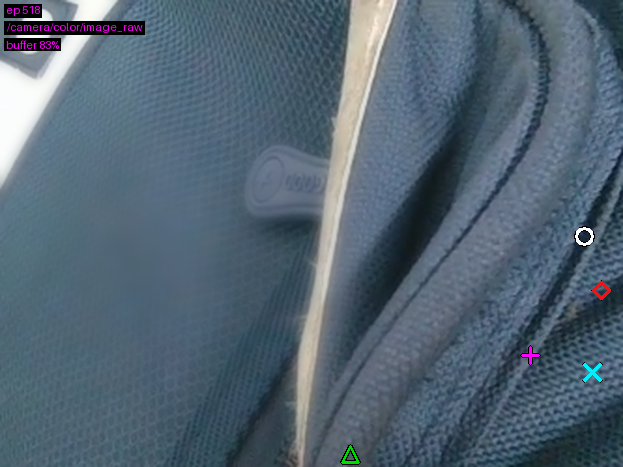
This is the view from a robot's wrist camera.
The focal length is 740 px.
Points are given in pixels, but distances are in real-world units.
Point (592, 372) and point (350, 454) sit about 40 mm from each other.
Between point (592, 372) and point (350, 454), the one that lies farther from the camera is point (592, 372).
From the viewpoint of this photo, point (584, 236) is 99 mm away.
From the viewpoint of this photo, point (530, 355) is 98 mm away.
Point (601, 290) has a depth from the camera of 99 mm.
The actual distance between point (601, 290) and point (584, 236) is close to 8 mm.
